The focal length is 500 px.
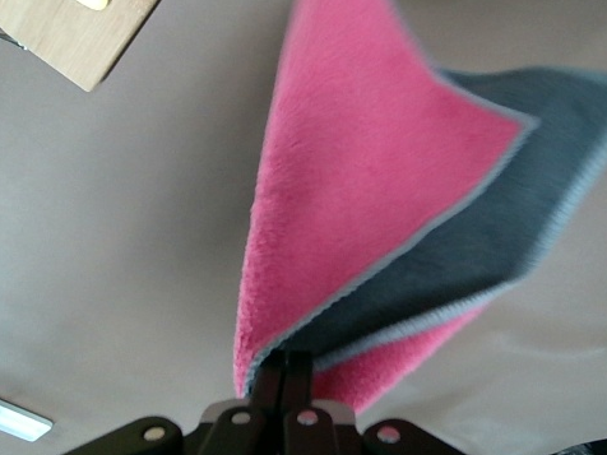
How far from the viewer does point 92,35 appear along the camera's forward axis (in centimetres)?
41.1

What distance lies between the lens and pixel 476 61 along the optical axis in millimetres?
392

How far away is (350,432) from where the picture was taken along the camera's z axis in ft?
0.395

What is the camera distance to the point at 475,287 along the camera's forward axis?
185 millimetres

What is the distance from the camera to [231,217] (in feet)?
1.789

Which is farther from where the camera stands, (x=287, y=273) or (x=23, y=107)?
(x=23, y=107)

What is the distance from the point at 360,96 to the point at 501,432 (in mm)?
742

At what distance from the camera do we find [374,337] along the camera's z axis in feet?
0.579

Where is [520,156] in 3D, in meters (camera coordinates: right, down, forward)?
(0.096, -0.032, 0.213)

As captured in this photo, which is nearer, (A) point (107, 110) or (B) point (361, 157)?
(B) point (361, 157)

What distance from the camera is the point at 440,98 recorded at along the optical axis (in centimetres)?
22.6

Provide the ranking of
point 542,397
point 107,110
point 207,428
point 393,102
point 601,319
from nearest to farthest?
point 207,428 → point 393,102 → point 107,110 → point 601,319 → point 542,397

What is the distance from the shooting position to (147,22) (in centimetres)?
40.7

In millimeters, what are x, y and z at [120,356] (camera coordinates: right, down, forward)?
(-279, 196, 773)

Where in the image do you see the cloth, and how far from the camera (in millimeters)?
[357,186], 202 millimeters

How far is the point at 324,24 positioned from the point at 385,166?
9.8 centimetres

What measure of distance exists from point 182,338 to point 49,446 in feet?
1.852
